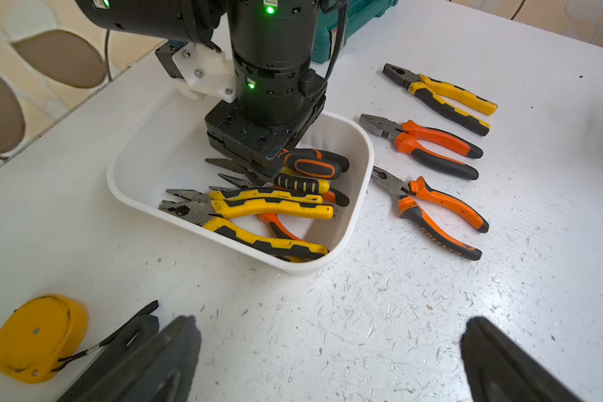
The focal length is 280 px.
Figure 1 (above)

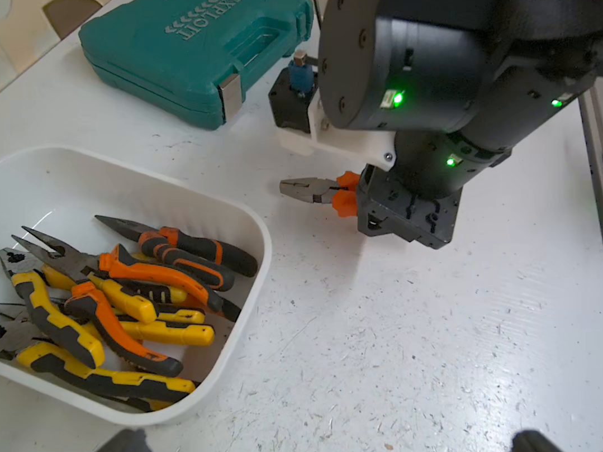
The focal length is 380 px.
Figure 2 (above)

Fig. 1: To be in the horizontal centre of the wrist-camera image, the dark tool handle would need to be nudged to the left.
